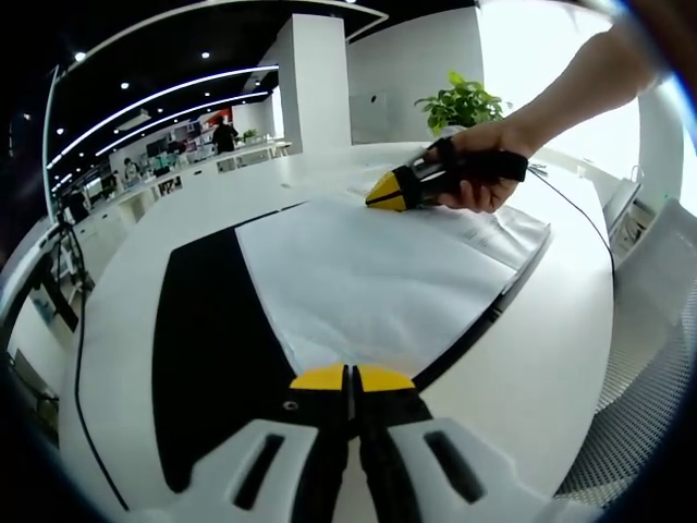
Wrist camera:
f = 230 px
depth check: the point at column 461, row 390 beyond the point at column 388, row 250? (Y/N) N
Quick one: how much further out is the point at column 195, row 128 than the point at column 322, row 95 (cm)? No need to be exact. 103cm more distance.
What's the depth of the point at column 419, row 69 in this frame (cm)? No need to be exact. Approximately 210cm.
